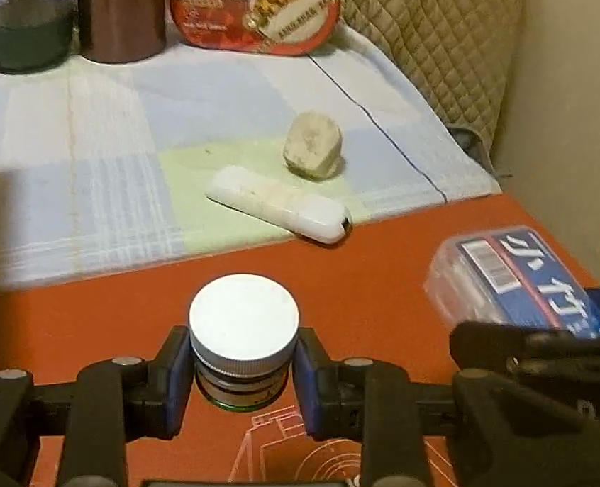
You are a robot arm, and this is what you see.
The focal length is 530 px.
The range offset of the spot at pixel <154, 130> beyond the spot at pixel <207, 372> is 32.7 cm.
From where the picture was taken, the small jar seen at <244, 327> is about 13.8 cm away.
Of the spot at pixel <163, 158> and the spot at pixel <74, 59>, the one in front from the camera's view is the spot at pixel <163, 158>.
From the lens, the checked cloth seen at <130, 156> is about 43.5 cm away.
